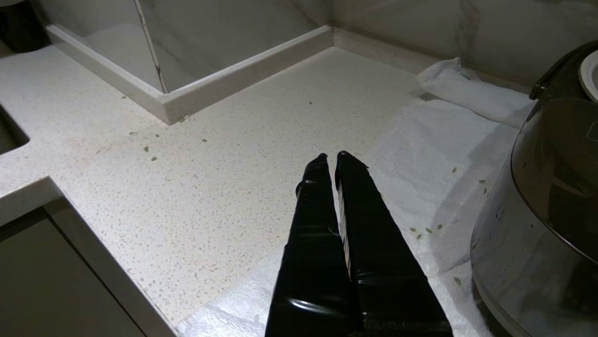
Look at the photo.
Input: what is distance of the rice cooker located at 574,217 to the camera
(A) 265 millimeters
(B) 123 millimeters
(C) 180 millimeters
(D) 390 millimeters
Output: (C) 180 millimeters
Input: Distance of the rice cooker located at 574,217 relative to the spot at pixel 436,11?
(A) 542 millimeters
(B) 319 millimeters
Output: (A) 542 millimeters
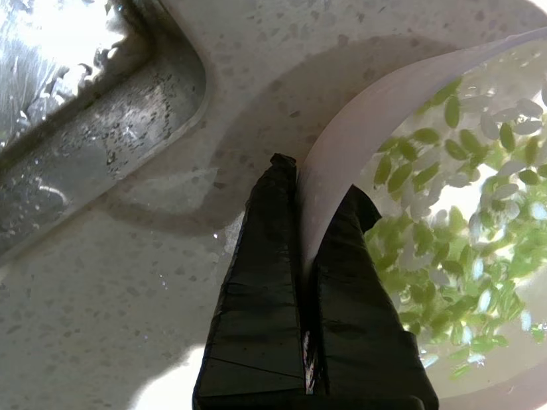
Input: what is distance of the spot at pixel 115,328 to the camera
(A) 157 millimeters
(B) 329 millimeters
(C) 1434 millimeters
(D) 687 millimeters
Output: (A) 157 millimeters
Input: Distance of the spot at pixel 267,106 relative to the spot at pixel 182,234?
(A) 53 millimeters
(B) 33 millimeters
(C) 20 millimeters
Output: (A) 53 millimeters
